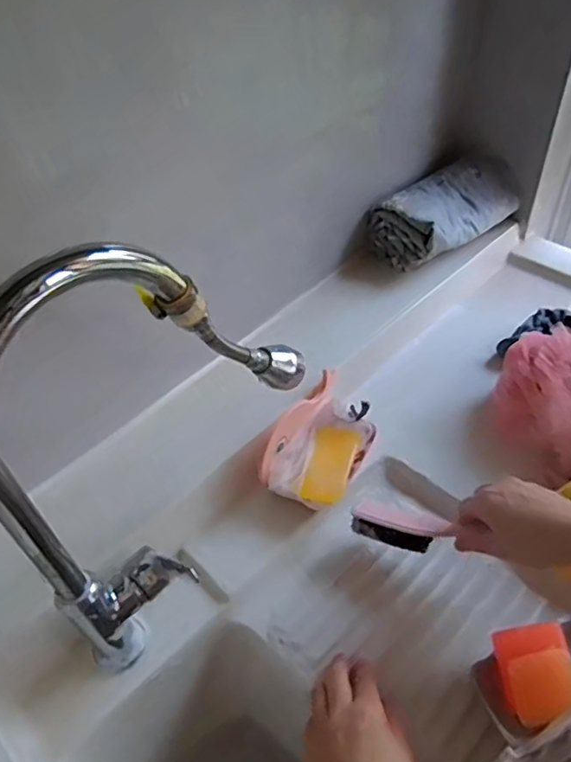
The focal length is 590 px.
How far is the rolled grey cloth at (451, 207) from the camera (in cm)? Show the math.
Endpoints: (368, 249), (510, 178)
Real span ~ 22.2 cm
Span in the image = sqrt((510 - 368)**2 + (249 - 178)**2) = 159 px
Depth = focal length * real span / span in the image = 590 * 22.2 / 159 = 82.4 cm
